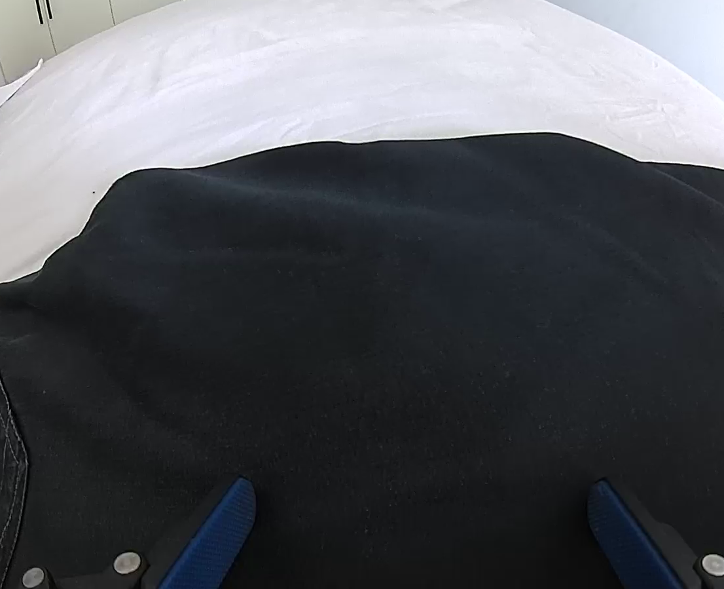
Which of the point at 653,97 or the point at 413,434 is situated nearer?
the point at 413,434

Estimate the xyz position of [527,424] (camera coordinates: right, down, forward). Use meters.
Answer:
(0.055, 0.042, 0.122)

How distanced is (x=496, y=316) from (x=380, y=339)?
4.4 cm

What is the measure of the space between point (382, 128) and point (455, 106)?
0.056 m

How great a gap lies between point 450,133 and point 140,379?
204 millimetres

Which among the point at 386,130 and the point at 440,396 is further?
the point at 386,130

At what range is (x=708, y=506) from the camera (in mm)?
96

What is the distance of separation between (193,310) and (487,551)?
14.2 centimetres

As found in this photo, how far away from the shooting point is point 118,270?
17.3cm

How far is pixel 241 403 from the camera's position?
135mm

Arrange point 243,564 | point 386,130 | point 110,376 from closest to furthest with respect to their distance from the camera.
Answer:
point 243,564 < point 110,376 < point 386,130

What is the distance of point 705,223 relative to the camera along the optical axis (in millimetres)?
176

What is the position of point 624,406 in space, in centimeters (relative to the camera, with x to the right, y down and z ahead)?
(9.7, 3.9, 12.3)

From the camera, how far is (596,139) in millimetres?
223

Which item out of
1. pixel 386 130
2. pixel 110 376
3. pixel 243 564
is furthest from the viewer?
pixel 386 130

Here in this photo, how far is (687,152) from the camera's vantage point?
0.730ft

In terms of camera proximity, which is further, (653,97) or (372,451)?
(653,97)

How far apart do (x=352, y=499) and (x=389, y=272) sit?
0.084 meters

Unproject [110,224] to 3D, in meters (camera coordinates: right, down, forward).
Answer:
(-0.139, -0.044, 0.192)

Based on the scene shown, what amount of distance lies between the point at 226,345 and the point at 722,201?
31.0 cm

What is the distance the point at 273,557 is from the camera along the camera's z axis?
0.340ft

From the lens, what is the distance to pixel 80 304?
0.163 metres

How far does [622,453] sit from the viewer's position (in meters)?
0.114
